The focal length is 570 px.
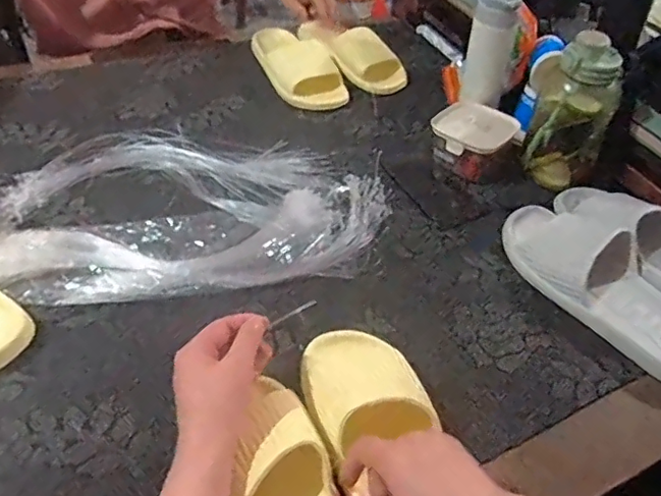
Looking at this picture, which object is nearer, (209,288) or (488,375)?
(488,375)

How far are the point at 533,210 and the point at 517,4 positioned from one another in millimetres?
296

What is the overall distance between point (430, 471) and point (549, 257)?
33.8cm

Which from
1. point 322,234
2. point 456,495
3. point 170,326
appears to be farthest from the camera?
point 322,234

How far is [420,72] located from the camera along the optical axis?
45.33 inches

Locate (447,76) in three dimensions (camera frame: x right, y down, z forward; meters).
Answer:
(0.221, -0.322, 1.035)

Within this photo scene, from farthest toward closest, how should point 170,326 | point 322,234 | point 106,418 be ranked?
1. point 322,234
2. point 170,326
3. point 106,418

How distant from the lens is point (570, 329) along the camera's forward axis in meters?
0.625

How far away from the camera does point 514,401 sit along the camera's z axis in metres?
0.573

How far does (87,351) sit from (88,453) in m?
0.109

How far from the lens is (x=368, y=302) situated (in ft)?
2.121

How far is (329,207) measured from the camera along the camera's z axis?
0.746 meters

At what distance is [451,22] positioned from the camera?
1.112 m

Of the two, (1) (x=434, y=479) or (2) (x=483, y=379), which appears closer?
(1) (x=434, y=479)

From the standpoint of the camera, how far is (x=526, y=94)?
0.821m

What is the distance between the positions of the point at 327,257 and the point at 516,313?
0.235m

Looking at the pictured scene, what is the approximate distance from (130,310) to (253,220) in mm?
178

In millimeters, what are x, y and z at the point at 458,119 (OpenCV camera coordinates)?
(187, -187, 804)

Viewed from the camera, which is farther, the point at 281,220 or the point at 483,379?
the point at 281,220

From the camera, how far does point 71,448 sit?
54.5 cm

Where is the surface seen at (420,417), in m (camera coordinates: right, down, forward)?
(0.078, 0.143, 0.493)

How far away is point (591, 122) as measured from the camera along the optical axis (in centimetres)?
72.0

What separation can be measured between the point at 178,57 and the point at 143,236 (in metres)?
0.492
